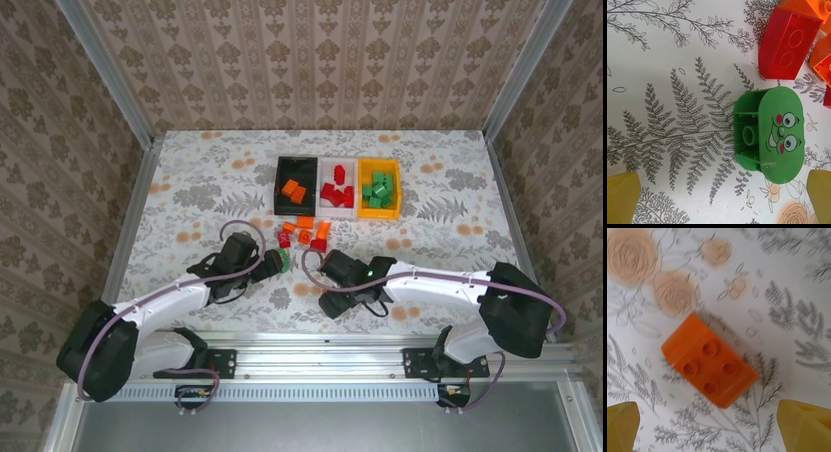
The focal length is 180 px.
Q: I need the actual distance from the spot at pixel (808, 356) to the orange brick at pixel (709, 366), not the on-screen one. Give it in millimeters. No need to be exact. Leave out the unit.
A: 68
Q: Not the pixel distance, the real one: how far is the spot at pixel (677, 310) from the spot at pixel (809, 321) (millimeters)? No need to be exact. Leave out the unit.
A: 88
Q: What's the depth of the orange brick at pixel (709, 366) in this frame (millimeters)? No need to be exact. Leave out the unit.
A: 109
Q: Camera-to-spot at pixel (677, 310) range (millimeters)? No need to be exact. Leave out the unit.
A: 122
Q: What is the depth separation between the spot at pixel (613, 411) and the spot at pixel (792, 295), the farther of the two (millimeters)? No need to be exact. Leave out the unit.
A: 45
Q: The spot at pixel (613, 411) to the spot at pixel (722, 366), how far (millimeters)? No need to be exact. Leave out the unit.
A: 60
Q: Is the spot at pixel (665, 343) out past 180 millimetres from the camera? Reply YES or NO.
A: NO
